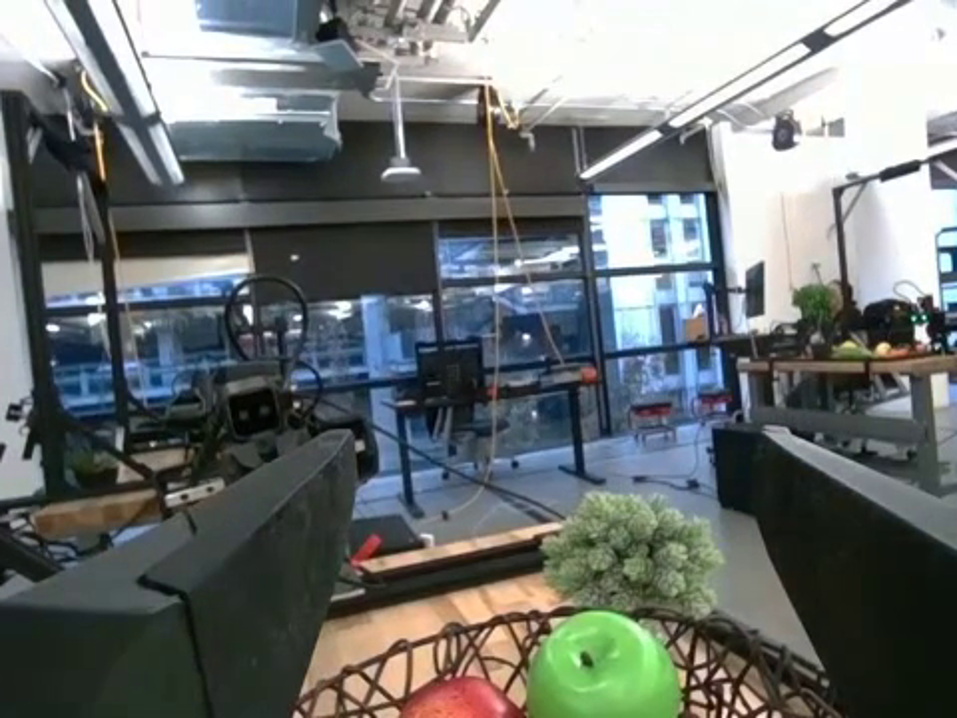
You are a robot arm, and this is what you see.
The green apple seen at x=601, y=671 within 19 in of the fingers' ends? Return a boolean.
True
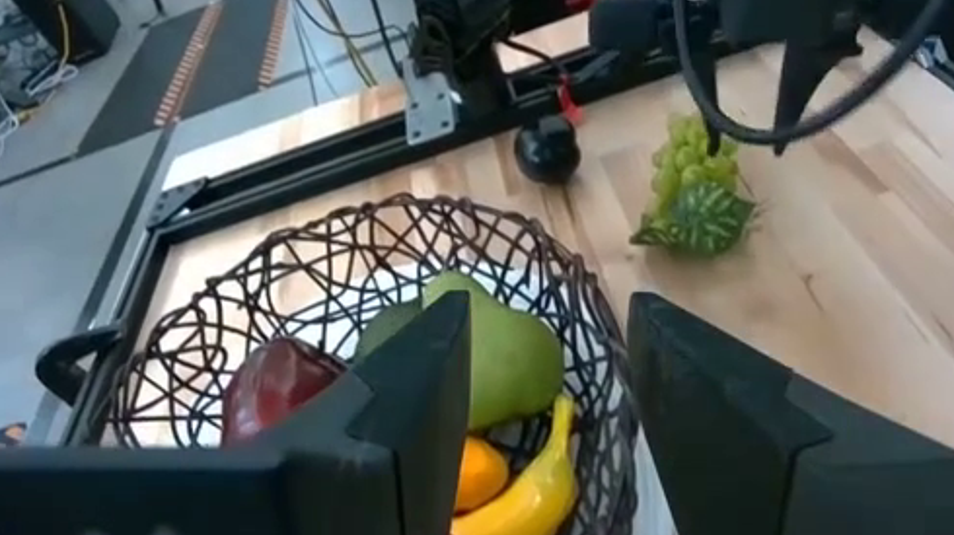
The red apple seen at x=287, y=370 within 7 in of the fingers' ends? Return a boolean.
False
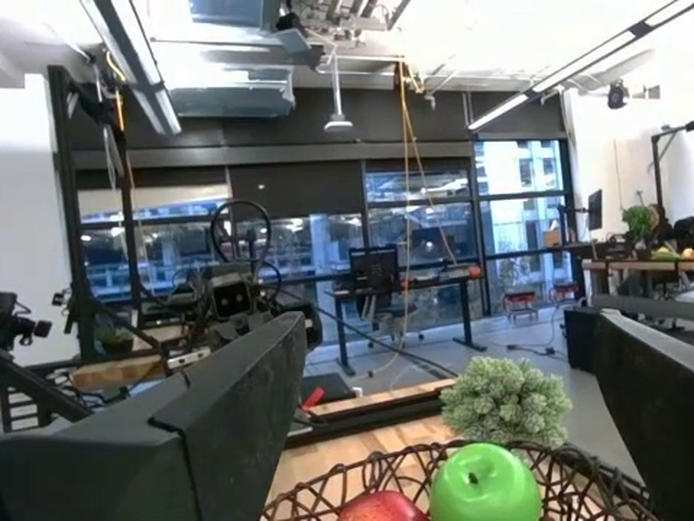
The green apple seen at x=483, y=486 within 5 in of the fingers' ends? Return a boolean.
False
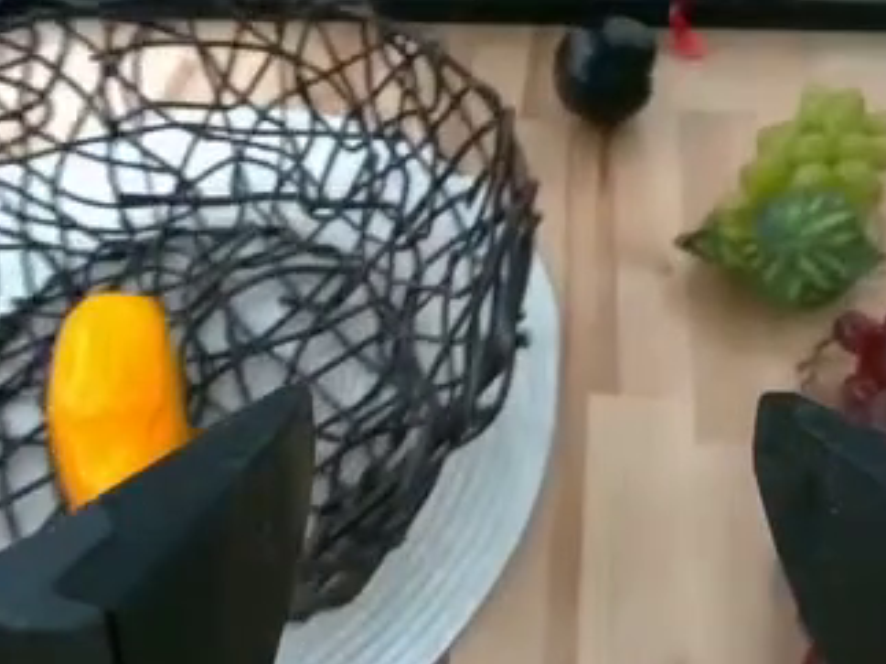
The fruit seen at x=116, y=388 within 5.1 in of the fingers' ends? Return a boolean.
False
